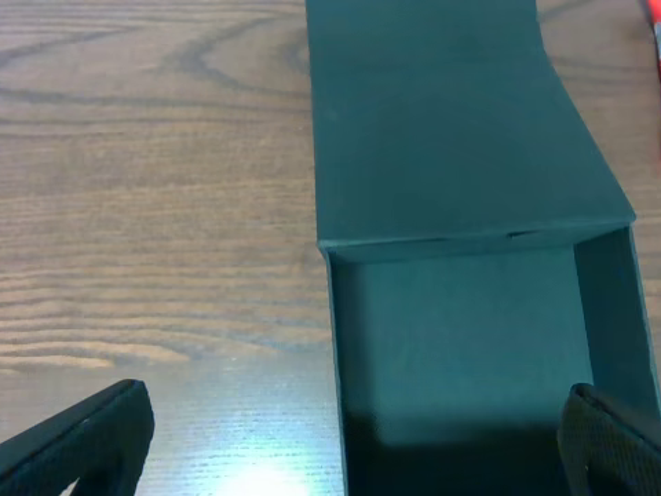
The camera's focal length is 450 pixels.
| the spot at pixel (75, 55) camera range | 400 mm |
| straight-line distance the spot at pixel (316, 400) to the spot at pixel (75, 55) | 361 mm |
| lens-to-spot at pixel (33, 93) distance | 396 mm |
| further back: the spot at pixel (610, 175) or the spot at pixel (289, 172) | The spot at pixel (289, 172) |
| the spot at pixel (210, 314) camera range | 359 mm |
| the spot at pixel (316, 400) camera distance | 344 mm |
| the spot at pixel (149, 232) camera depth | 371 mm |
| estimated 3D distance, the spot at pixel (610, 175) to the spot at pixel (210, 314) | 309 mm |
